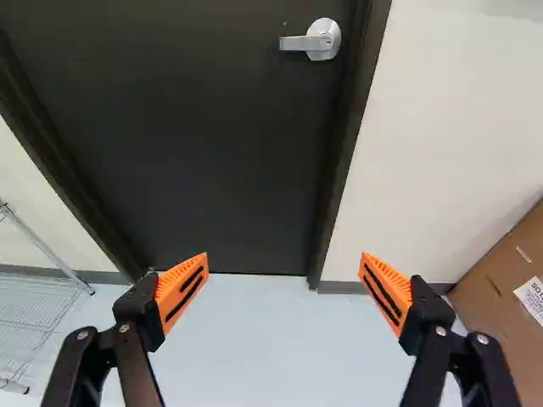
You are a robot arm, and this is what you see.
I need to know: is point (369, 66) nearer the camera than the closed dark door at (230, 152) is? Yes
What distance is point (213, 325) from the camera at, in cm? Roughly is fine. Roughly 89 centimetres from the viewpoint.
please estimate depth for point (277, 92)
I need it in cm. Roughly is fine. Maybe 55 centimetres.
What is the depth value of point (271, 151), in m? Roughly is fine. Maybe 0.65 metres.
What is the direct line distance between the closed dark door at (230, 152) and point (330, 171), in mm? That's roughly 331 millimetres.
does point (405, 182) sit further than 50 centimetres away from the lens Yes
